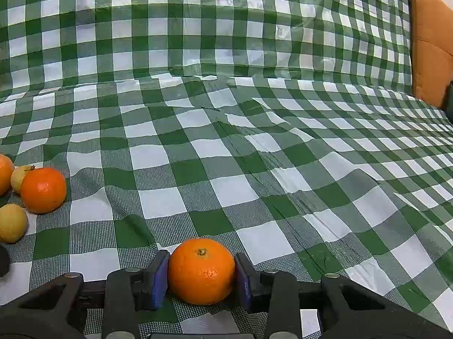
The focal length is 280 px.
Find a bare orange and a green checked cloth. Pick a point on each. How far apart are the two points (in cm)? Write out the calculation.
Bare orange: at (201, 268), depth ≈ 12.2 cm
Green checked cloth: at (224, 93), depth ≈ 36.6 cm
Gap across the image ≈ 17.4 cm
Depth gap = 36.6 − 12.2 = 24.4 cm
Straight-line distance = √(gap across the image² + depth gap²) = √(17.4² + 24.4²) = 30.0 cm
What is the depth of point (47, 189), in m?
0.18
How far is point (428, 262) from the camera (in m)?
0.17
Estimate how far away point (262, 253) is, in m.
0.18
